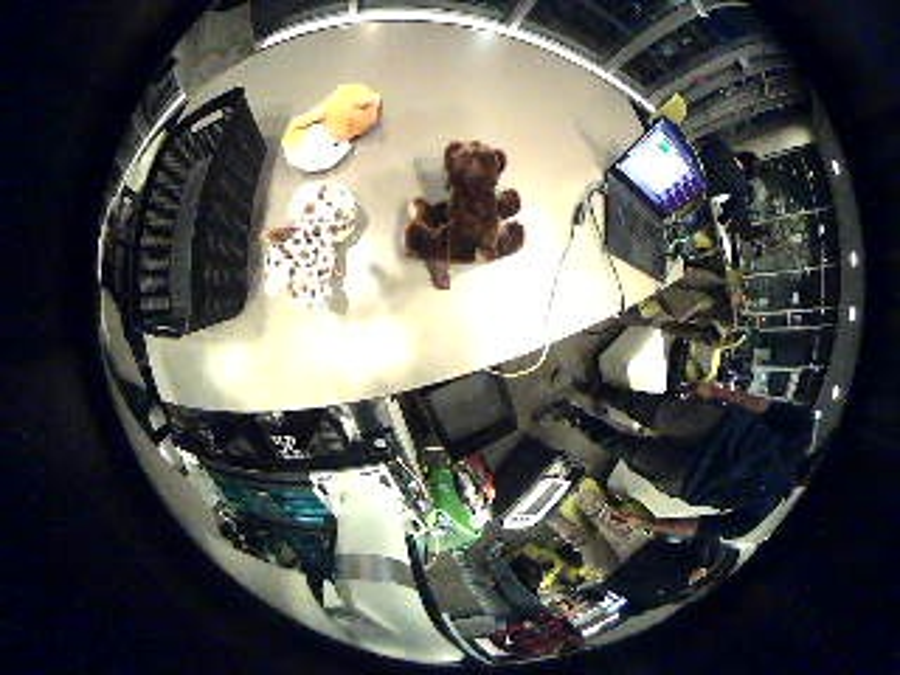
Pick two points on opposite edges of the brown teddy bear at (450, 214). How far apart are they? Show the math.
Physical size ≈ 15.1 cm
Endpoints: (405, 239), (497, 189)
Size in pixels = √((497 - 405)² + (239 - 189)²) = 105 px
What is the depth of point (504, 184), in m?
0.390
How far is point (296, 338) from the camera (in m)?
0.249
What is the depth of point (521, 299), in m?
0.383
